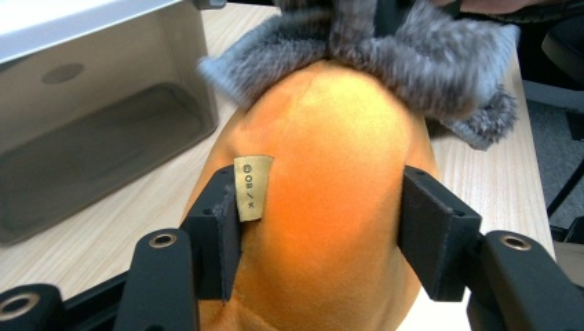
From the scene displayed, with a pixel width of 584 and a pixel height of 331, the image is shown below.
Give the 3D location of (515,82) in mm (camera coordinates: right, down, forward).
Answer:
(229, -86, 304)

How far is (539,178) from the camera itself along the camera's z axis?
0.738 feet

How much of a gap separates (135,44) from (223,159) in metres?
0.13

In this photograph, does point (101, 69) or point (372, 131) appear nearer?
point (372, 131)

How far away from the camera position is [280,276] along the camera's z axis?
0.09 meters

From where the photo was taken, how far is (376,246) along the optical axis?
8.6 cm

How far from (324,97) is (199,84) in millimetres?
174

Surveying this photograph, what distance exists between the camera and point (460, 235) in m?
0.07

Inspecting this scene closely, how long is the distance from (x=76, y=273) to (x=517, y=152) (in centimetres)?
34.0

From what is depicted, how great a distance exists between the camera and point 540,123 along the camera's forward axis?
119.4 centimetres

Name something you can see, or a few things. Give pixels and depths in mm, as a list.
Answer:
- small sewn label [252, 186]: 88 mm

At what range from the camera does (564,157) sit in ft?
3.54

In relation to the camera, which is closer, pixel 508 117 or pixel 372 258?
pixel 372 258

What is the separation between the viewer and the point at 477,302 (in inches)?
2.65

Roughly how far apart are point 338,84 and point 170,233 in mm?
63

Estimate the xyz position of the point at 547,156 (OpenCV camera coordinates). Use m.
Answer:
(0.935, -0.034, 1.085)

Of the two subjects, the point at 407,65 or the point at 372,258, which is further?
the point at 407,65

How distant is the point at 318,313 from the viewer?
0.09 metres
